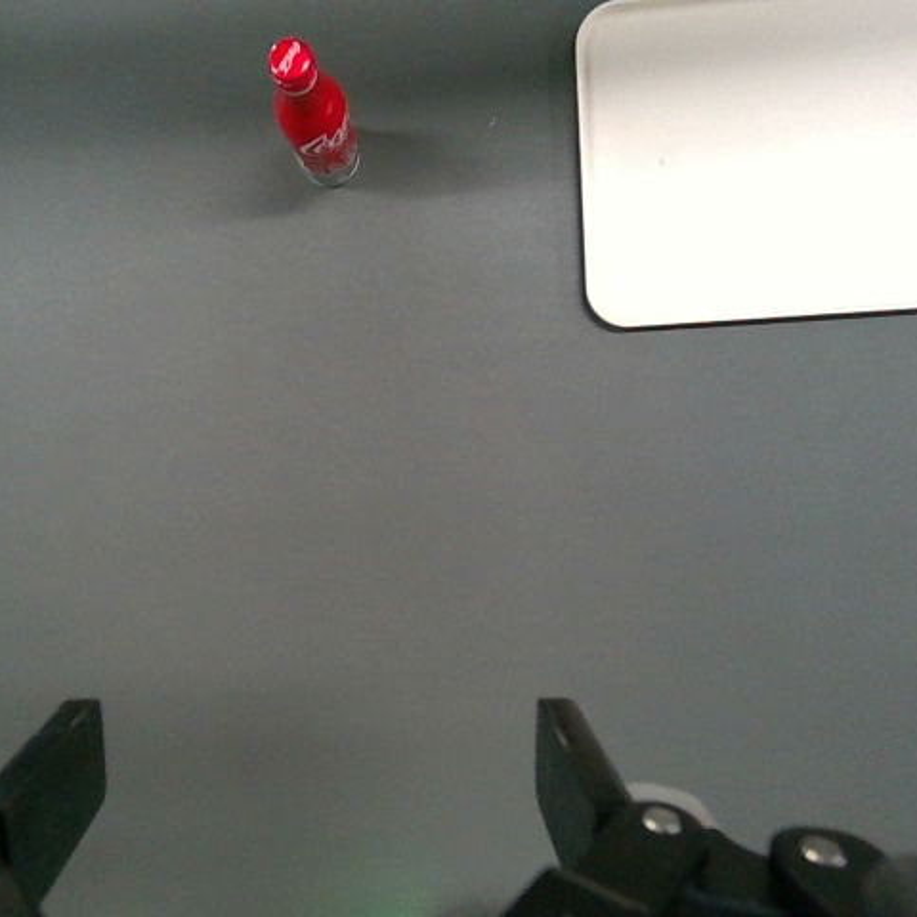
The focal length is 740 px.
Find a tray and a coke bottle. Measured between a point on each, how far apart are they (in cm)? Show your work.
Tray: at (768, 172), depth: about 59.9 cm
Coke bottle: at (314, 121), depth: about 52.0 cm
Offset across the image: about 36.9 cm
Depth offset = 59.9 - 52.0 = 7.9 cm
Distance = sqrt(offset across the image^2 + depth offset^2) = sqrt(36.9^2 + 7.9^2) = 37.7 cm
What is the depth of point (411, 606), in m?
0.651
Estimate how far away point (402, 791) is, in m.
0.664
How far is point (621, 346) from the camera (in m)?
0.620
